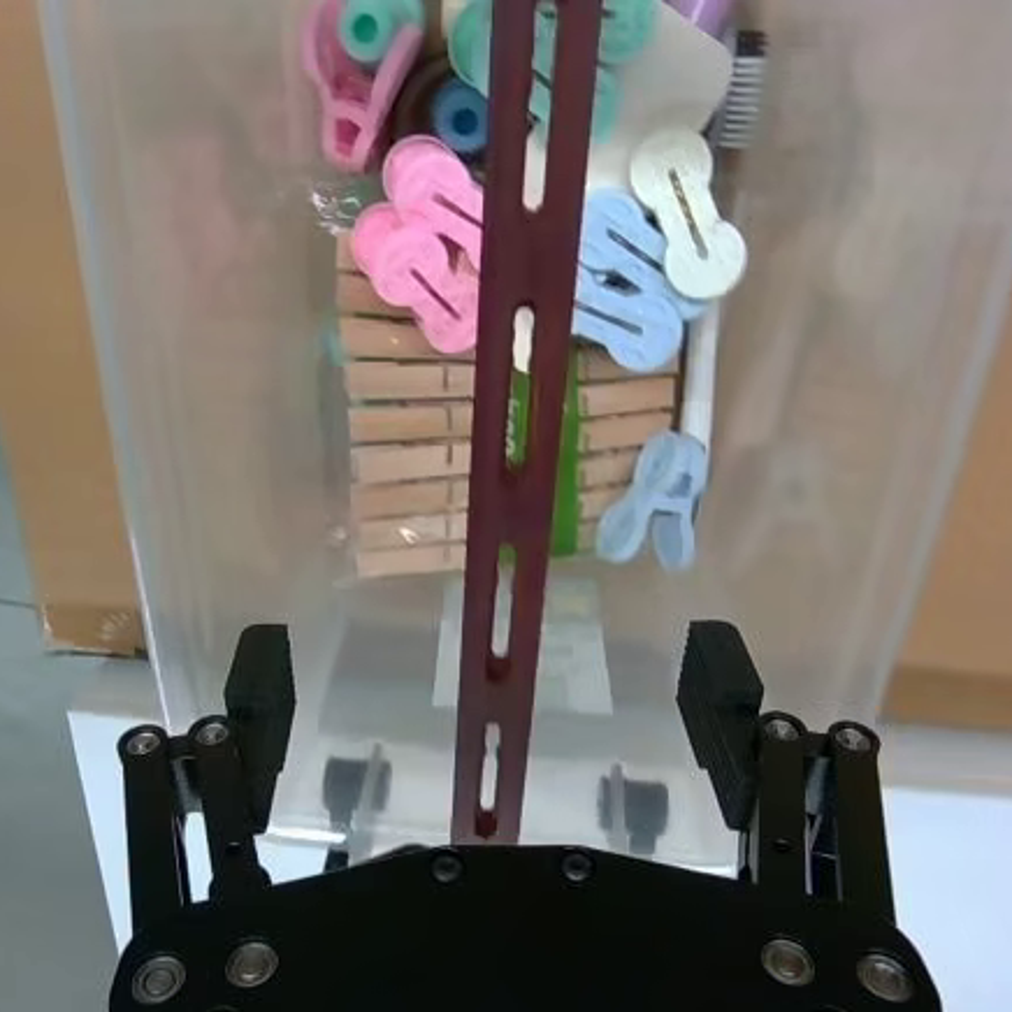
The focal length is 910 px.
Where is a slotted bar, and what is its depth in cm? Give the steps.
Location: (530, 249)
Edges: (474, 418), (560, 422)
Apparent span = √((560 − 474)² + (422 − 418)²) = 86 px
Real span ≈ 1.7 cm
Depth = focal length × real span / apparent span = 910 × 1.7 / 86 = 18.0 cm
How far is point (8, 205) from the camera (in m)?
0.350
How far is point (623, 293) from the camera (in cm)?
30.0
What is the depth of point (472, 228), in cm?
28.0
